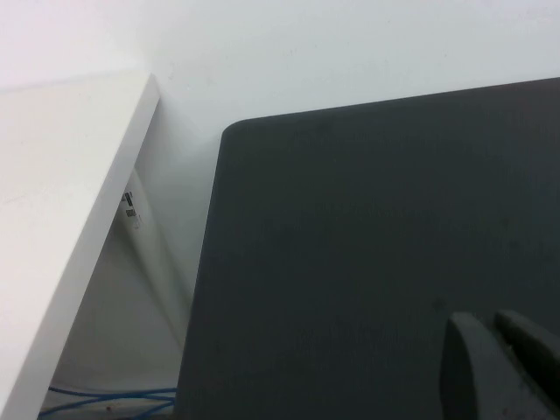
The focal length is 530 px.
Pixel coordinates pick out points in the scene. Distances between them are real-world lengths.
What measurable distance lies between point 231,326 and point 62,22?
0.37 m

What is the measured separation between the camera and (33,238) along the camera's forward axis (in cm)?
42.1

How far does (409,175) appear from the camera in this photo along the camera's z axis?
508 mm

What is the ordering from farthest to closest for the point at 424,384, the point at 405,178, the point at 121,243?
the point at 121,243, the point at 405,178, the point at 424,384

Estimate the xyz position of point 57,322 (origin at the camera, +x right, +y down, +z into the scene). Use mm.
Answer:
(-158, 76, 379)

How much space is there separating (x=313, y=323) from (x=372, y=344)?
0.05 metres

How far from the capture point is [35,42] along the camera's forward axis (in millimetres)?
564

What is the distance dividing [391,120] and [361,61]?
7.0 cm

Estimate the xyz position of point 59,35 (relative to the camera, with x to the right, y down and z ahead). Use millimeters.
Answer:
(-231, -187, 558)

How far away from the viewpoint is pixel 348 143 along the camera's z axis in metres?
0.56

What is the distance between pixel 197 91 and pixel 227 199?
0.15 metres

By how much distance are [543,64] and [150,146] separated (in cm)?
44.6

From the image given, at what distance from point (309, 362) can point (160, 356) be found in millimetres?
532

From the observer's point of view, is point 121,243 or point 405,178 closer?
point 405,178

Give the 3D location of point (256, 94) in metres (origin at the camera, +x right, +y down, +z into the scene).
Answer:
(-0.028, -0.135, 0.592)

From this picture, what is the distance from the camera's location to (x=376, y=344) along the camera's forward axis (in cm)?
37.5

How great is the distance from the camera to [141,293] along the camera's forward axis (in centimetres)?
75.2

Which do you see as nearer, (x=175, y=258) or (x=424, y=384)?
(x=424, y=384)

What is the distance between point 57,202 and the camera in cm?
45.1

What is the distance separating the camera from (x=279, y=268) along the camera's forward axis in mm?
441

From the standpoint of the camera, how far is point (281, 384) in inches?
14.08

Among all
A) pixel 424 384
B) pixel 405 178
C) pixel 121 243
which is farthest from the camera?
pixel 121 243
